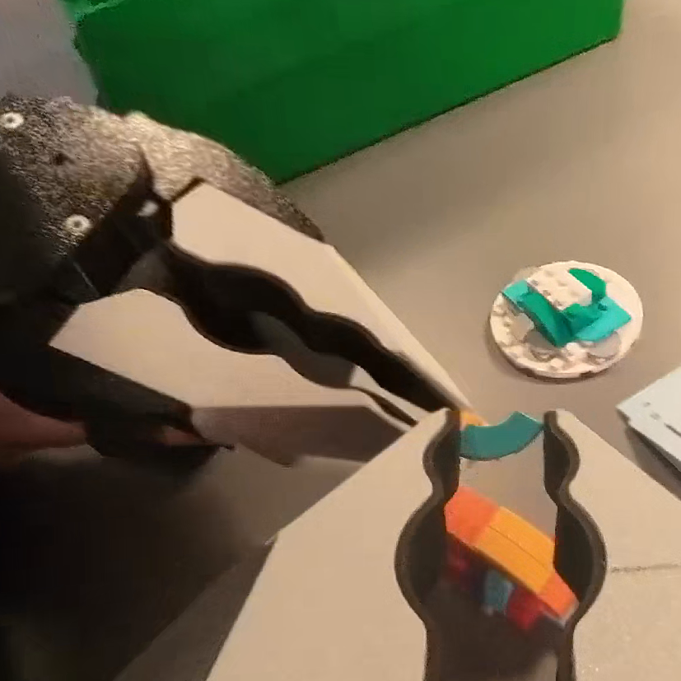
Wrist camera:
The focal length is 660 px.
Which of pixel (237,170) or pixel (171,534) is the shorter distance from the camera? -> pixel (237,170)
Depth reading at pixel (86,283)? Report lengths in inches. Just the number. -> 7.9
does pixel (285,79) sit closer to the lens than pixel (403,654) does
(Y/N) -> N.
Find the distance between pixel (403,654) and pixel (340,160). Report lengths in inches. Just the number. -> 14.1
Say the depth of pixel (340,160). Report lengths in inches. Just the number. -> 16.0
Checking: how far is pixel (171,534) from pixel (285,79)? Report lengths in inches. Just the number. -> 8.8
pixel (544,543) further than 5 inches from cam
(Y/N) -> Y.
